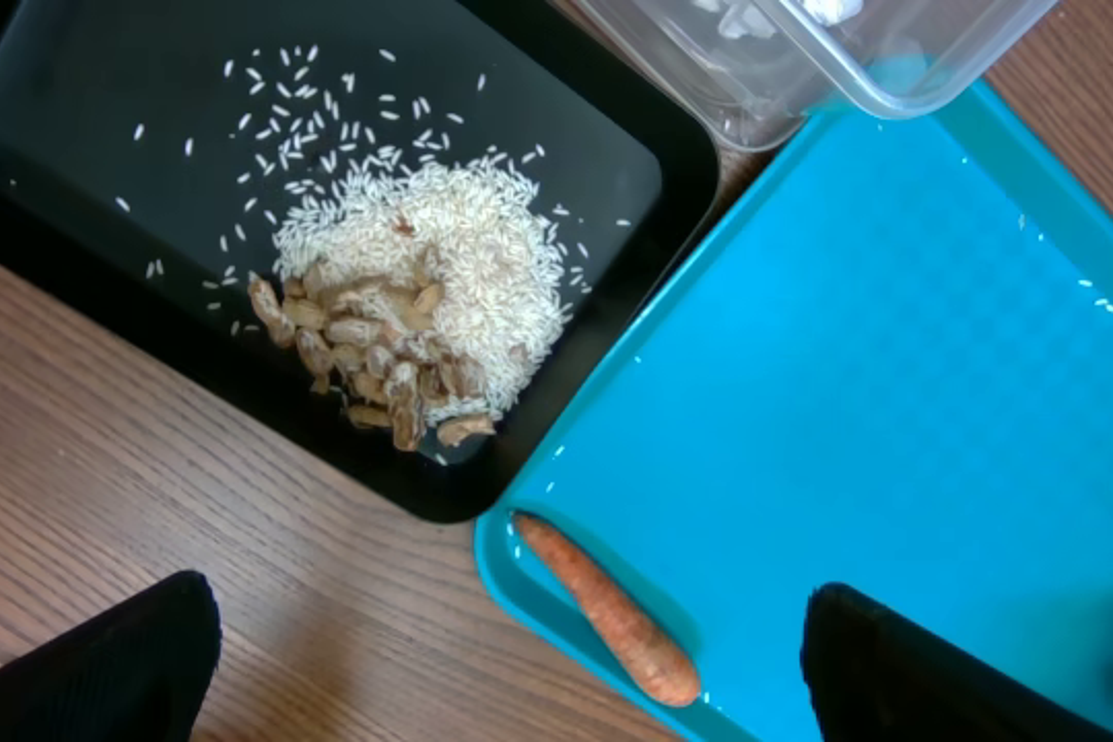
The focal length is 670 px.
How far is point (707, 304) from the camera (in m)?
0.297
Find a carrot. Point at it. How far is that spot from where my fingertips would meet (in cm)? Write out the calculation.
Where the fingertips would meet: at (506, 609), depth ≈ 9.5 cm
Carrot: at (604, 606), depth ≈ 30.7 cm
Forward = object depth − fingertip depth = 30.7 − 9.5 = 21.2 cm
Right of the fingertips ≈ 4.3 cm
Down from the fingertips ≈ 7.4 cm
Straight-line distance = √(forward² + right² + down²) = √(21.2² + 4.3² + 7.4²) = 22.9 cm
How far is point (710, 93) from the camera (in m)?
0.274
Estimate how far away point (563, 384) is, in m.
0.293
